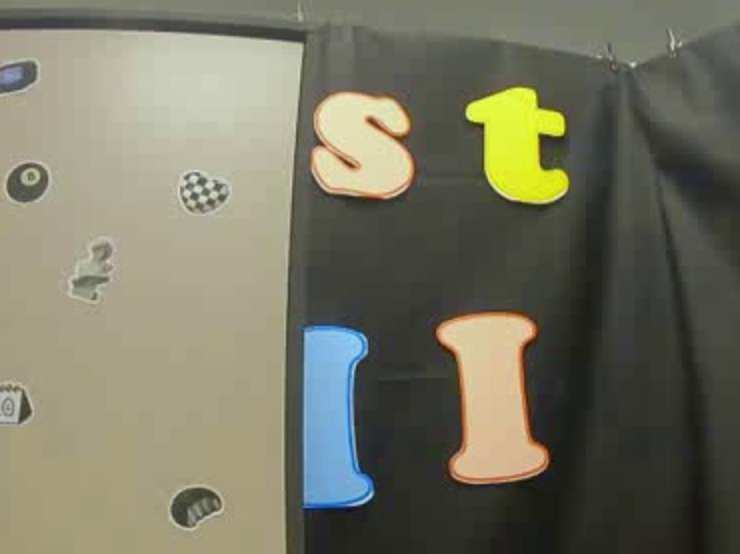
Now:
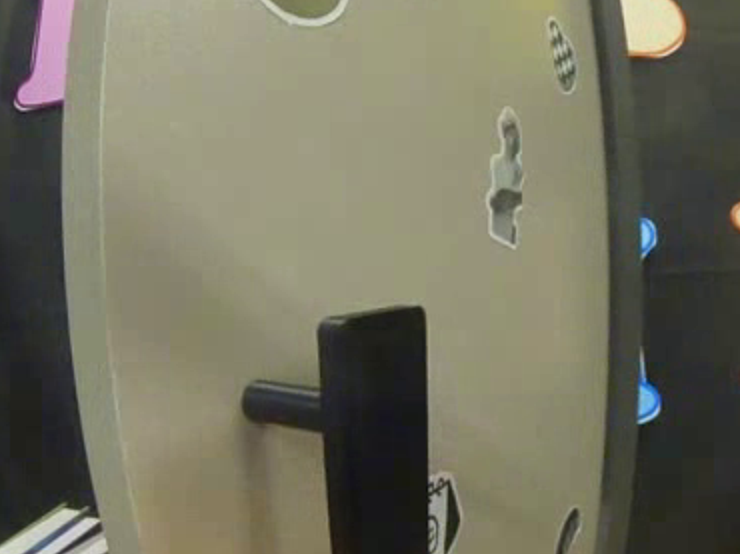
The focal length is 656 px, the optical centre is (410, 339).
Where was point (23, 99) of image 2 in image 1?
out of view
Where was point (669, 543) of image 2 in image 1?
out of view
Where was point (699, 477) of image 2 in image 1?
out of view
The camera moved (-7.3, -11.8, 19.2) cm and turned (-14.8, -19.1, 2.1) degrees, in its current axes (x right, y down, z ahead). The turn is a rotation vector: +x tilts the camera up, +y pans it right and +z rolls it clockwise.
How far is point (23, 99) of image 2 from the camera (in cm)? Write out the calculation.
Match in image 1: out of view, so can't triangulate
Depth by eye: about 86.2 cm
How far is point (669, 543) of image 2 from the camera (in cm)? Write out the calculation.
Match in image 1: out of view, so can't triangulate
Depth by eye: about 103.5 cm
